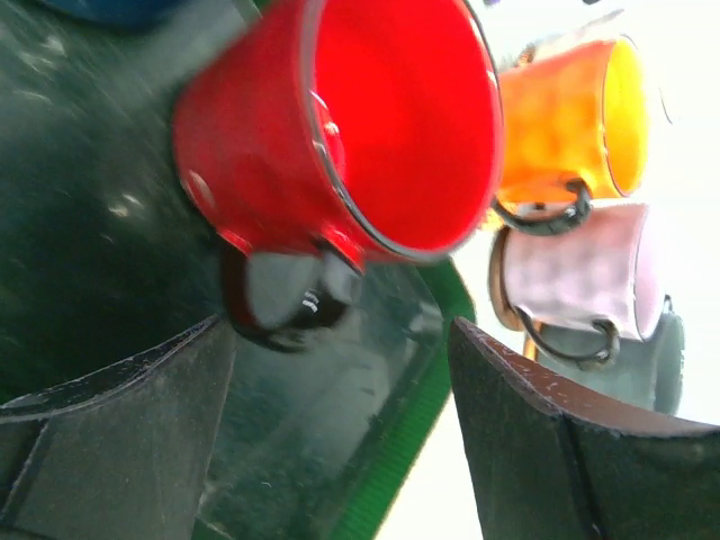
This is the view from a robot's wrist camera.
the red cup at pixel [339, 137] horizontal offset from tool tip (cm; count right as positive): -0.4
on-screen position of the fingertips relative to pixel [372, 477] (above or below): above
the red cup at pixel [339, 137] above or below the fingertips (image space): above
